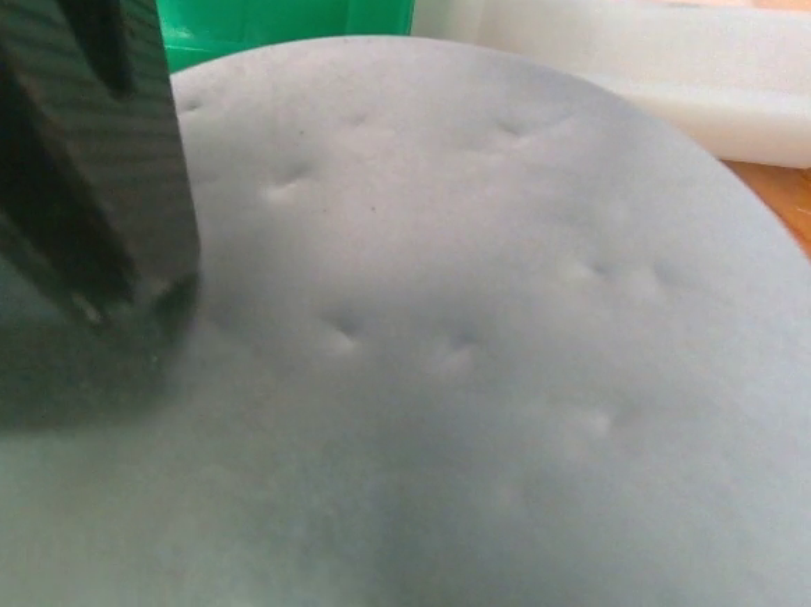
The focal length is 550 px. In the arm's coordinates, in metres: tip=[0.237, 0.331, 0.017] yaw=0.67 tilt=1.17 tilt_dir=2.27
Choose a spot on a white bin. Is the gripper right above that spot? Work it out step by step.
White bin: at (709, 56)
Spot straight below the gripper: (372, 465)
Offset right in the image ≈ 0.075 m
Offset up in the image ≈ 0.078 m
Image right, in the arm's axes = (cos(yaw), sin(yaw)) = (cos(0.67), sin(0.67)) = (0.784, 0.621)
Image up, in the arm's axes = (-sin(yaw), cos(yaw)) = (-0.621, 0.784)
Move = offset right * image right + offset up * image up = 0.075 * (0.784, 0.621) + 0.078 * (-0.621, 0.784) = (0.010, 0.108) m
Goal = tip + move = (0.237, 0.331) + (0.010, 0.108) = (0.247, 0.439) m
Length of the move = sqrt(0.010^2 + 0.108^2) = 0.108 m
Lined up (within 0.02 m)? 0.108 >= 0.02, so no
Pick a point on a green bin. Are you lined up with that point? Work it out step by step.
Green bin: at (218, 14)
Spot straight below the gripper: (372, 465)
Offset right in the image ≈ -0.041 m
Offset up in the image ≈ 0.111 m
Image right, in the arm's axes = (cos(yaw), sin(yaw)) = (cos(0.67), sin(0.67)) = (0.784, 0.621)
Image up, in the arm's axes = (-sin(yaw), cos(yaw)) = (-0.621, 0.784)
Move = offset right * image right + offset up * image up = -0.041 * (0.784, 0.621) + 0.111 * (-0.621, 0.784) = (-0.101, 0.062) m
Goal = tip + move = (0.237, 0.331) + (-0.101, 0.062) = (0.136, 0.393) m
Length of the move = sqrt((-0.101)^2 + 0.062^2) = 0.119 m
Lined up (within 0.02 m)? 0.119 >= 0.02, so no
